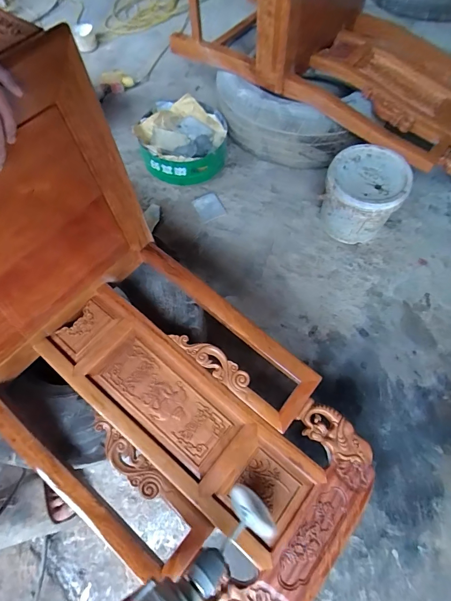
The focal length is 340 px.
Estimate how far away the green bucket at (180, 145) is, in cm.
107.5
